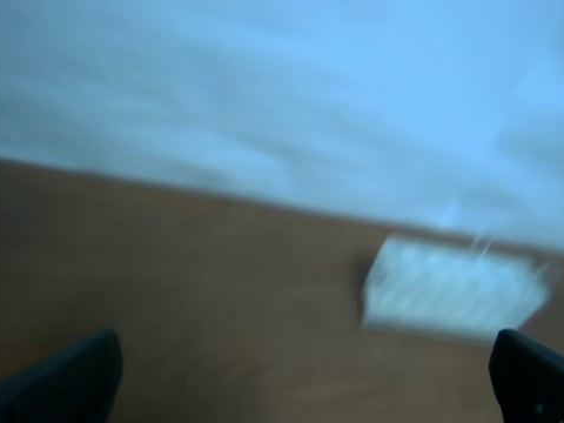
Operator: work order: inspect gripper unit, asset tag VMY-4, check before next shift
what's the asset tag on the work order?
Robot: VMY-4
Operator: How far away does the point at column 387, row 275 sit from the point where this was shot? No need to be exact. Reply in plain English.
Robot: The z-distance from the camera to the point at column 387, row 275 is 40 centimeters.
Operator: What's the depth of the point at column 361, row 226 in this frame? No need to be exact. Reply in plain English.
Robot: The distance from the camera to the point at column 361, row 226 is 58 centimeters.
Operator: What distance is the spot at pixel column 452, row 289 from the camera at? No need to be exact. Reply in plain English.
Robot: In camera coordinates, the spot at pixel column 452, row 289 has a depth of 40 centimeters.
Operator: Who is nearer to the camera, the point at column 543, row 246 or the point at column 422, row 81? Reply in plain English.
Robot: Comparing how far the point at column 543, row 246 and the point at column 422, row 81 are from the camera, the nearer is the point at column 422, row 81.
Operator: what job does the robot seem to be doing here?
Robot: can't really tell, it's too blurry
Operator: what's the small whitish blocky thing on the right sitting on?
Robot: it's sitting on the brown surface.
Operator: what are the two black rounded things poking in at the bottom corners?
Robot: the gripper's fingers
